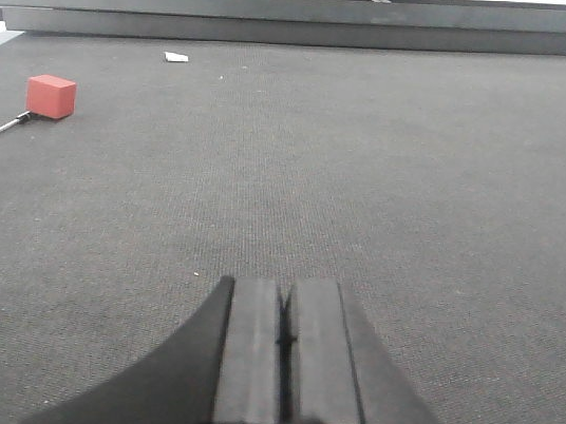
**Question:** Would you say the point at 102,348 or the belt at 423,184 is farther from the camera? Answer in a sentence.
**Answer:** The belt at 423,184 is deeper.

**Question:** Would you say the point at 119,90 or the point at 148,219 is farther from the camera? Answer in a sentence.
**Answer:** The point at 119,90 is deeper.

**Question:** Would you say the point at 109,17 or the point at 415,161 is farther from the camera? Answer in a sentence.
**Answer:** The point at 109,17 is deeper.

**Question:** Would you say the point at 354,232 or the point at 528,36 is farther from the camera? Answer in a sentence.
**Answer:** The point at 528,36 is deeper.

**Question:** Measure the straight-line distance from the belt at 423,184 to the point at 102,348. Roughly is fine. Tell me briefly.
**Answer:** Straight line: 32 centimeters.

